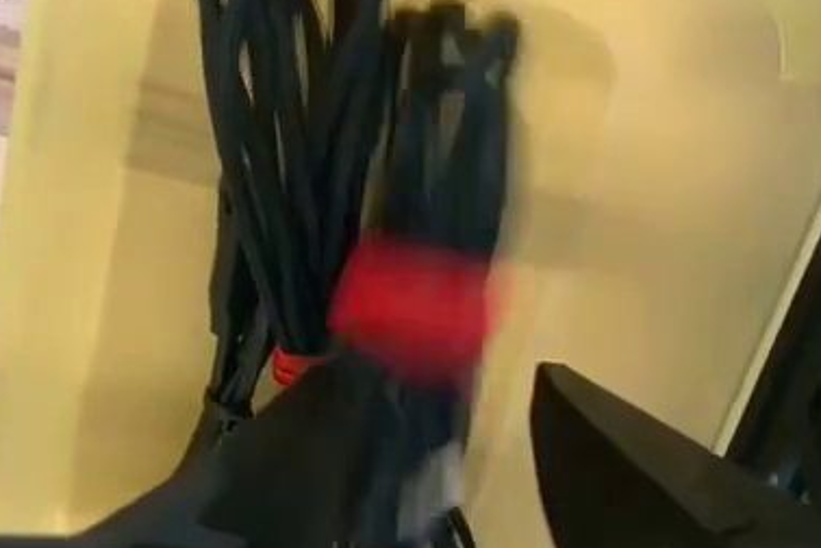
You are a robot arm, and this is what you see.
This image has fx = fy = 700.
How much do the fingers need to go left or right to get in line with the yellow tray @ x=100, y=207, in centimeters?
Left: 7.1 centimeters.
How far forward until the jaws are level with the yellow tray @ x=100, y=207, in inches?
2.4 inches.
